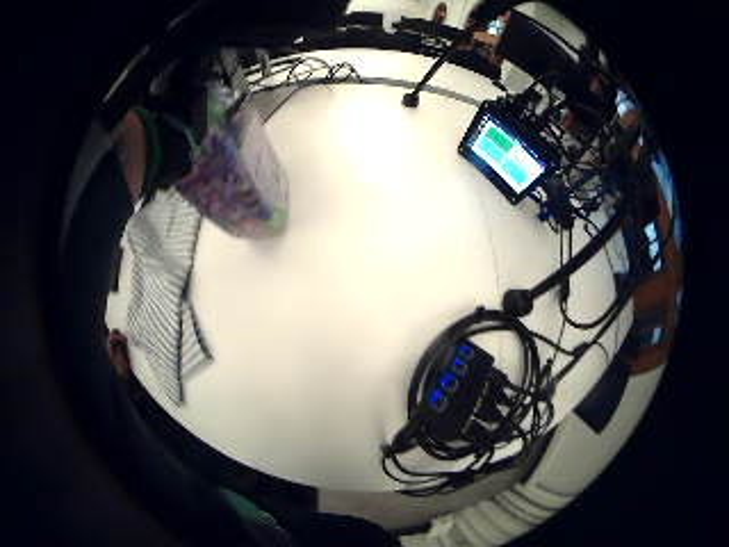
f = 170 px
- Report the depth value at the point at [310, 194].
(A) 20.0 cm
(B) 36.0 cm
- (A)
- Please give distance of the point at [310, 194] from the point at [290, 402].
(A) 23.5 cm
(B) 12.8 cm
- (A)
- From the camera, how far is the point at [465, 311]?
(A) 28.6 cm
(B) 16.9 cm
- (B)
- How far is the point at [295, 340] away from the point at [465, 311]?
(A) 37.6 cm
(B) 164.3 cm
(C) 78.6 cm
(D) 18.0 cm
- (D)
